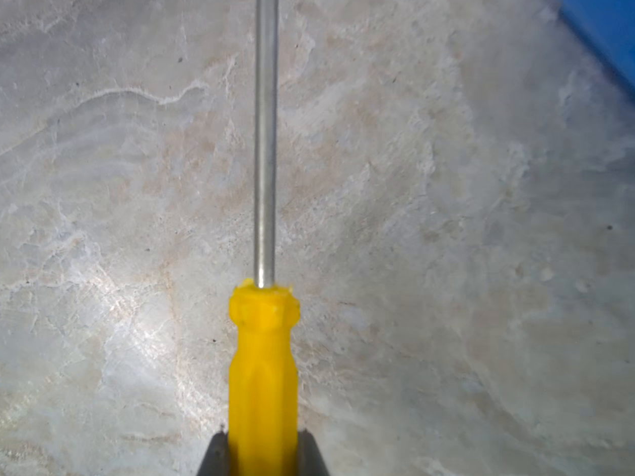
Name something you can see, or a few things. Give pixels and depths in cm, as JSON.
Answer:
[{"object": "screwdriver", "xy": [263, 374], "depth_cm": 7.3}]

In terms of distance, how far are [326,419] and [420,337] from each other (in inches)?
2.41

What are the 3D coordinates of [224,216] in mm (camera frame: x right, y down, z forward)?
(-50, -10, 177)

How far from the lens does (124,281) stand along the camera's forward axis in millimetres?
171

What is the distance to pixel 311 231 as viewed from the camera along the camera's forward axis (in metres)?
0.179

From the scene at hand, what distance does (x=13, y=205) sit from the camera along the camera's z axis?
6.74 inches

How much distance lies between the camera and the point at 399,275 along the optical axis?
17.9 centimetres

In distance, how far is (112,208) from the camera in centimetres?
17.4

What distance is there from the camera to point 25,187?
0.172 m

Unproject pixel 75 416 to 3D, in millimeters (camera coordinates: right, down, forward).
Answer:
(-130, 89, 163)

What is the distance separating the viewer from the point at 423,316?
0.178 meters

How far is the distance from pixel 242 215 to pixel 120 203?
2.63 inches

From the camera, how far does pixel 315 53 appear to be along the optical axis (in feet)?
0.614

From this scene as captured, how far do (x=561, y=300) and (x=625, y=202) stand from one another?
54 mm

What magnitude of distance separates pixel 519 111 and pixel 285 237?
0.132 metres
